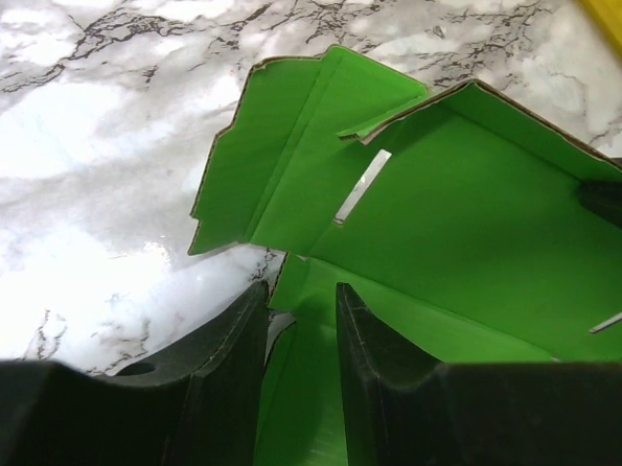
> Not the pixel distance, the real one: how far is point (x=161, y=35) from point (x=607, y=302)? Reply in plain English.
~0.201 m
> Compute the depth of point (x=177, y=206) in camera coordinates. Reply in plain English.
Estimated at 0.154 m.
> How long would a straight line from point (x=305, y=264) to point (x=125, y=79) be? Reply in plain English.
It comes to 0.097 m.
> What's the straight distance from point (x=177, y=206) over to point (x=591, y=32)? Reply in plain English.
It comes to 0.235 m.
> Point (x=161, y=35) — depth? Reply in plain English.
0.160 m, roughly.
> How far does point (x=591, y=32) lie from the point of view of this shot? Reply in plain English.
Close to 0.220 m.
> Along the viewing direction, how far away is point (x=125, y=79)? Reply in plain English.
Point (x=125, y=79) sits about 0.155 m away.
